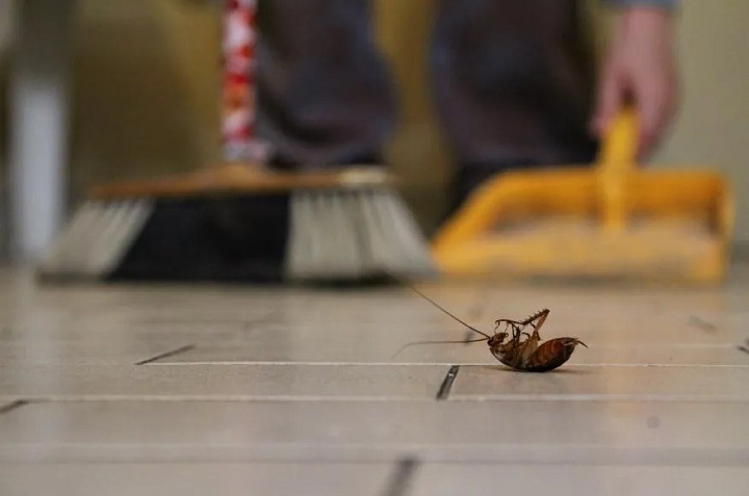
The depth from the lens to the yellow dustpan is 1.34m.
